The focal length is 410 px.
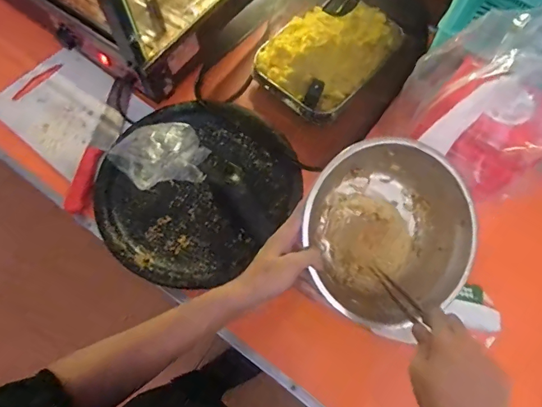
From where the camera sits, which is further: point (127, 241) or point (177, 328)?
point (127, 241)

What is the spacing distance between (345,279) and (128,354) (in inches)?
11.36

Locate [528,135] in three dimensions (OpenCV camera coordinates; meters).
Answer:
(0.362, -0.096, 0.562)

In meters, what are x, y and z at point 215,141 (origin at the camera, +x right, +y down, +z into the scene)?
(-0.103, -0.115, 0.750)

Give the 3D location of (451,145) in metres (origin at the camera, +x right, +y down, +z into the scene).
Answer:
(0.290, -0.093, 0.645)

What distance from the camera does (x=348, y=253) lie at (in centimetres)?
56.4

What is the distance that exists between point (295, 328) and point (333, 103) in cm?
46.8

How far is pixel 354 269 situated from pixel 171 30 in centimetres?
53.7

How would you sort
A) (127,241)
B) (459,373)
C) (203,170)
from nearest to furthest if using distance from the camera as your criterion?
1. (459,373)
2. (127,241)
3. (203,170)

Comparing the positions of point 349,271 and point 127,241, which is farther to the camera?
point 127,241

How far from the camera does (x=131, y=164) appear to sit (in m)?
0.694

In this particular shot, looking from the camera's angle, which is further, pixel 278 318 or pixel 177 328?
pixel 278 318

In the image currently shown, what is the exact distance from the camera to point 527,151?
566 mm

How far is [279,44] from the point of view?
78.9 cm

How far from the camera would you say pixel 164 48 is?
2.365 ft

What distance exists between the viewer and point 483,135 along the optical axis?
601 mm

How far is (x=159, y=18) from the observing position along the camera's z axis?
0.694 meters

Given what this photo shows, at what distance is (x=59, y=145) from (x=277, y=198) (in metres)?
0.442

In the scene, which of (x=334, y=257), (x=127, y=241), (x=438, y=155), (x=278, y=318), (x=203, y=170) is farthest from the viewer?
(x=278, y=318)

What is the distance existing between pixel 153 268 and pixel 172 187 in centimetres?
14.2

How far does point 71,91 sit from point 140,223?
1.179ft

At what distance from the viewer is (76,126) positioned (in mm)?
812

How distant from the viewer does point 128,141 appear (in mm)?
704
